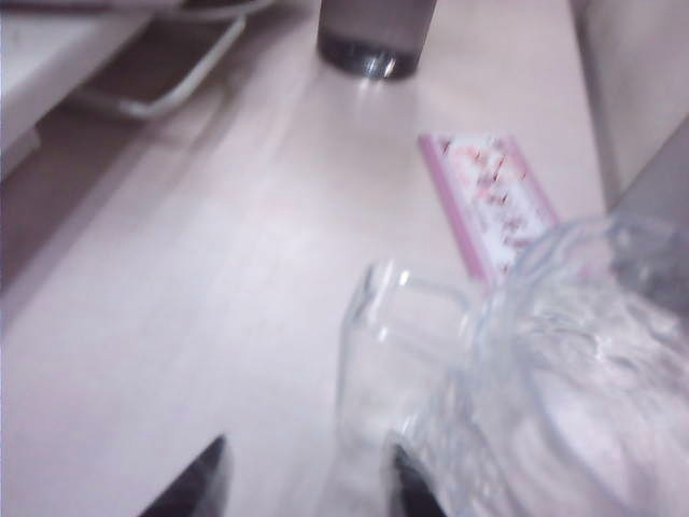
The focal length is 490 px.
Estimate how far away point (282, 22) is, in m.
0.340
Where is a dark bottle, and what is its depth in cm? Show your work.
Pixel: (377, 37)
Edge pixels: (318, 40), (425, 40)
Size in pixels = 425 − 318 = 107 px
Real size ≈ 6.9 cm
Depth = focal length × real size / size in pixels = 490 × 6.9 / 107 = 31.6 cm
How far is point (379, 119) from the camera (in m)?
0.289
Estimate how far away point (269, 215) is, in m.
0.224
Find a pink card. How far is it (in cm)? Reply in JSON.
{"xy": [495, 198], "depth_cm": 25.9}
